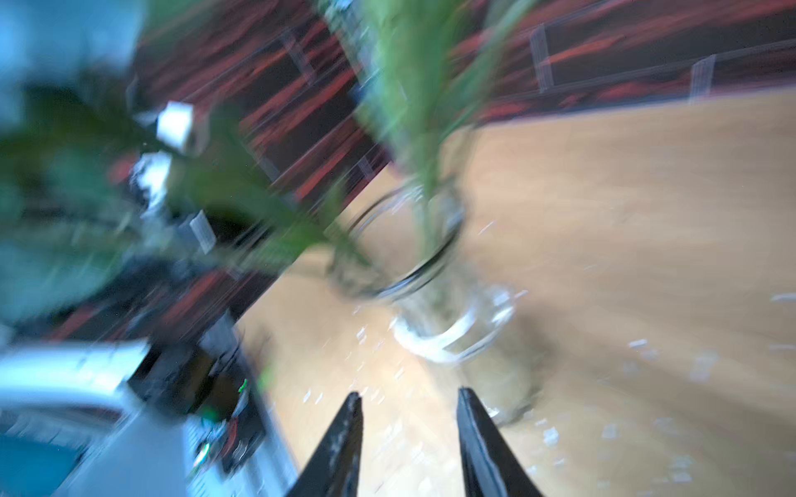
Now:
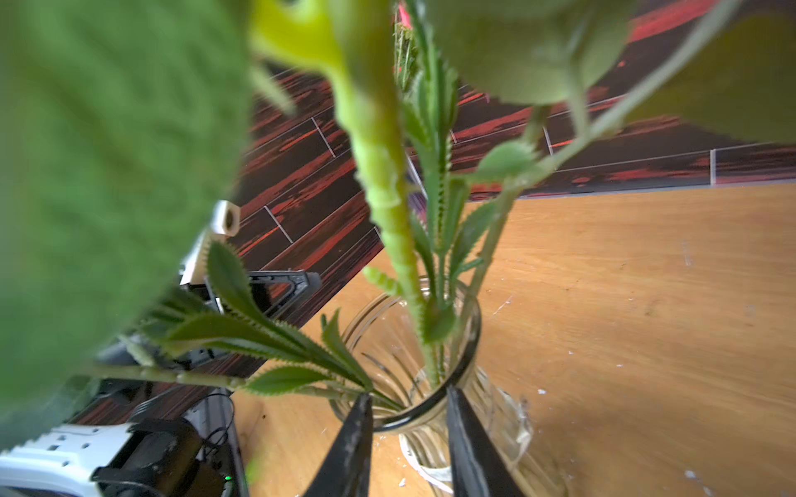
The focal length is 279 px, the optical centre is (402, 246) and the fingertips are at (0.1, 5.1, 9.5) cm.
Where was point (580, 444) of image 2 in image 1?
[550, 329]
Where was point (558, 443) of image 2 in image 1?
[531, 330]
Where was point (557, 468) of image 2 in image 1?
[529, 348]
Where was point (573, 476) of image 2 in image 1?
[543, 353]
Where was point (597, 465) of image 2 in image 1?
[562, 344]
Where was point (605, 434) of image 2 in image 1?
[572, 320]
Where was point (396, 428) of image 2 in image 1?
[393, 293]
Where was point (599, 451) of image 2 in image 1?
[566, 333]
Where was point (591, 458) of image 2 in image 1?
[559, 338]
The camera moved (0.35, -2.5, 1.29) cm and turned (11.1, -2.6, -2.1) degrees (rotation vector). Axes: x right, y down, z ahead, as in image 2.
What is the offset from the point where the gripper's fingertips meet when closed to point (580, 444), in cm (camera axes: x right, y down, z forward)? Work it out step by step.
In image 1: (550, 329)
Lens distortion: small, but non-square pixels can throw off triangulation
Depth by eye ≈ 25.7 cm
Right of the camera ≈ 16.4 cm
Down from the camera ≈ 17.1 cm
Offset = (right, down, depth) - fingertips = (16.4, 17.1, 25.7) - (0.1, 5.1, 9.5) = (16.3, 12.0, 16.2) cm
Between the fingers? no
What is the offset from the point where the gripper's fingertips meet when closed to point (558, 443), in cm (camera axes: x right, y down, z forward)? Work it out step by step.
In image 1: (531, 330)
Lens distortion: small, but non-square pixels can throw off triangulation
Depth by eye ≈ 26.6 cm
Right of the camera ≈ 14.9 cm
Down from the camera ≈ 17.6 cm
Offset = (right, down, depth) - fingertips = (14.9, 17.6, 26.6) - (0.1, 5.1, 9.5) = (14.8, 12.5, 17.1) cm
Between the fingers? no
